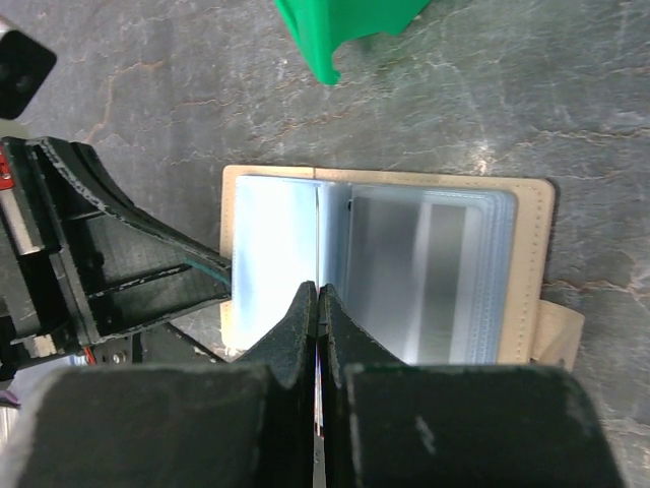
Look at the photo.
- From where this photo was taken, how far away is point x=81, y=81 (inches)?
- roughly 13.5 in
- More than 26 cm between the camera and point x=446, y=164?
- no
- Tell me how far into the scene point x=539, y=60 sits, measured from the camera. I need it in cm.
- roughly 13.0 cm
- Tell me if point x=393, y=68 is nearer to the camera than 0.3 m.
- yes
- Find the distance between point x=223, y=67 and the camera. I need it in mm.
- roughly 226 mm
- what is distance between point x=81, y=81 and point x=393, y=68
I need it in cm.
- roughly 30.8 cm
